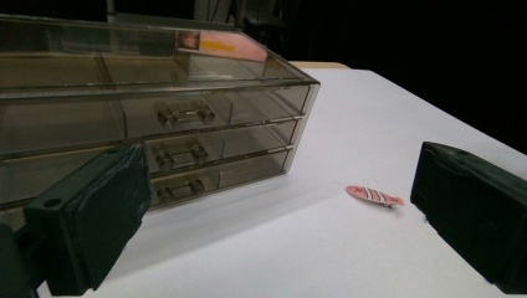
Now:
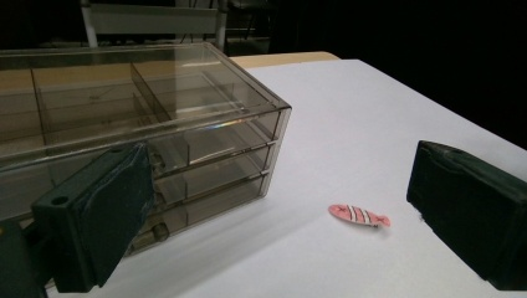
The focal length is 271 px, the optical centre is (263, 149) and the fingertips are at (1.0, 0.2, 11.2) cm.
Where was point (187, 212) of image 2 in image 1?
[219, 175]
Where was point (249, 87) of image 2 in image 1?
[277, 64]
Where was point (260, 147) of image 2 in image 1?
[286, 120]
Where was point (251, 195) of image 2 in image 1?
[275, 170]
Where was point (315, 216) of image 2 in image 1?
[333, 193]
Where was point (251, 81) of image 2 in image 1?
[279, 60]
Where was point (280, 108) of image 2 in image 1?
[309, 83]
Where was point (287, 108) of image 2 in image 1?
[316, 84]
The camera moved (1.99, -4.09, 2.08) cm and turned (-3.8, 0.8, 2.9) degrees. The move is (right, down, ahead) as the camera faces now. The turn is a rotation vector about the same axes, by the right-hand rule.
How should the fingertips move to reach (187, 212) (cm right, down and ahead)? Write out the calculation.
Same point in image 1: (219, 175)
Lens distortion: small
Without the rotation = (219, 175) rotated by (3.8, -0.8, -2.9) degrees = (216, 159)
Disparity in y = 159 − 212 = -53 px
Pixels from centre = 159 − 149 = 10 px
Depth = (focal length × move down − pixels from centre × move ahead) ÷ disparity = (271 × (-4.09) − 10 × 2.08) ÷ (-53) = (-1108.39 − 20.8) ÷ (-53) = -1129.19 ÷ (-53) = 21.3 cm
Right of the camera = (x − centre x) × depth ÷ focal length = (187 − 263) × 21.3 ÷ 271 = -6.0 cm
Down from the camera = (y − centre y) × depth ÷ focal length = (212 − 149) × 21.3 ÷ 271 = 5.0 cm
From the fingertips = (right, down, depth) − fingertips = (-6.0, 5.0, 21.3) − (1.0, 0.2, 11.2) = (-7.0, 4.8, 10.1) cm
Would the fingertips close on that exact spot? no
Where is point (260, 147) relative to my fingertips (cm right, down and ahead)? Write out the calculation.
Same point in image 1: (286, 120)
Lens distortion: small
Without the rotation = (286, 120) rotated by (3.8, -0.8, -2.9) degrees = (280, 101)
Disparity in y = 101 − 147 = -46 px
Pixels from centre = 101 − 149 = -48 px
Depth = (focal length × move down − pixels from centre × move ahead) ÷ disparity = (271 × (-4.09) − (-48) × 2.08) ÷ (-46) = (-1108.39 − (-99.84)) ÷ (-46) = -1008.55 ÷ (-46) = 21.9 cm
Right of the camera = (x − centre x) × depth ÷ focal length = (260 − 263) × 21.9 ÷ 271 = -0.2 cm
Down from the camera = (y − centre y) × depth ÷ focal length = (147 − 149) × 21.9 ÷ 271 = -0.2 cm
From the fingertips = (right, down, depth) − fingertips = (-0.2, -0.2, 21.9) − (1.0, 0.2, 11.2) = (-1.2, -0.4, 10.7) cm
Would the fingertips close on that exact spot? no
